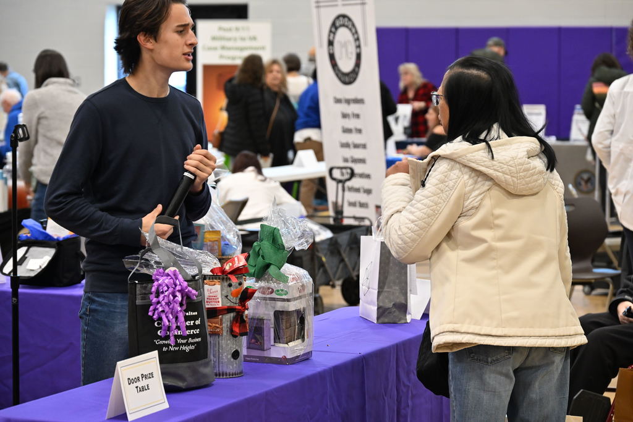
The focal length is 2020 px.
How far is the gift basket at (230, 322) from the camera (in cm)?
544.3
